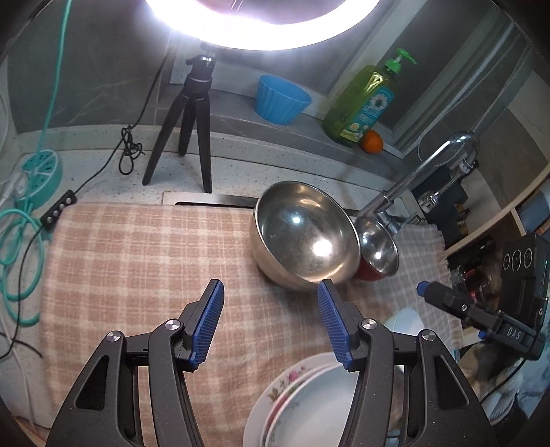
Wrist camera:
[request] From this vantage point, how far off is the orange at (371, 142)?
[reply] 47.6 cm
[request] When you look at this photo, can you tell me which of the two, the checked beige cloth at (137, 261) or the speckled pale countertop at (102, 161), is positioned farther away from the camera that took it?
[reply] the speckled pale countertop
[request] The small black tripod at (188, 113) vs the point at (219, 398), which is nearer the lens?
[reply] the point at (219, 398)
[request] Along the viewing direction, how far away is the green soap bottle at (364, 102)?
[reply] 35.2 cm
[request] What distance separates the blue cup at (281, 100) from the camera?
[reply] 32.2 cm
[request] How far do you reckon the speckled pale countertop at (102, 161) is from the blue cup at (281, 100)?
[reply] 33.7 cm
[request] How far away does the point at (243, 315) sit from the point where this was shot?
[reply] 22.5 cm
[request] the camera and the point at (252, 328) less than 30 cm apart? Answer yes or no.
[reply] yes
